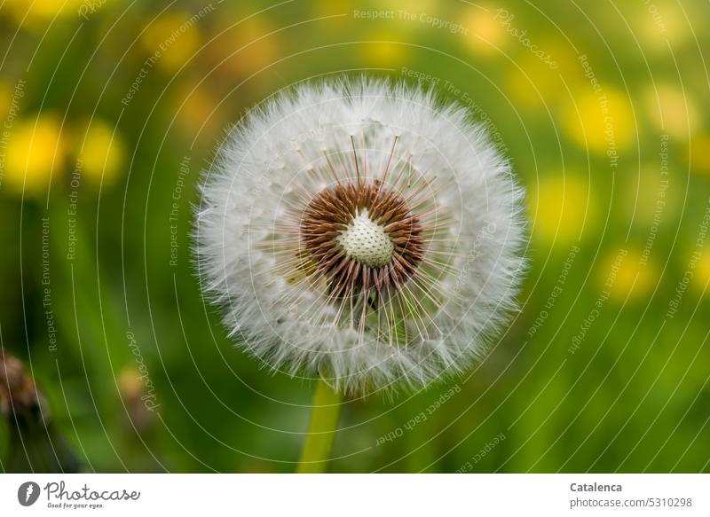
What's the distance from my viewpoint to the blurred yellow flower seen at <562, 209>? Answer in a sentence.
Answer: Along the camera's viewing axis, the blurred yellow flower seen at <562, 209> is 51.1 centimetres out.
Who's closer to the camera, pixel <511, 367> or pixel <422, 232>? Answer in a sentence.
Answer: Between pixel <511, 367> and pixel <422, 232>, the one closer to the camera is pixel <422, 232>.
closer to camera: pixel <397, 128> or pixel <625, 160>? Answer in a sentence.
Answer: Between pixel <397, 128> and pixel <625, 160>, the lens is nearest to pixel <397, 128>.
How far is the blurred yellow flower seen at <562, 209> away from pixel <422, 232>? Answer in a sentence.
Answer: Taking depth into account, the blurred yellow flower seen at <562, 209> and pixel <422, 232> are 10.8 centimetres apart.
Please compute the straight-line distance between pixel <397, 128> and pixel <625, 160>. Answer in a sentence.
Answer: The segment joining pixel <397, 128> and pixel <625, 160> has a length of 12.8 centimetres.
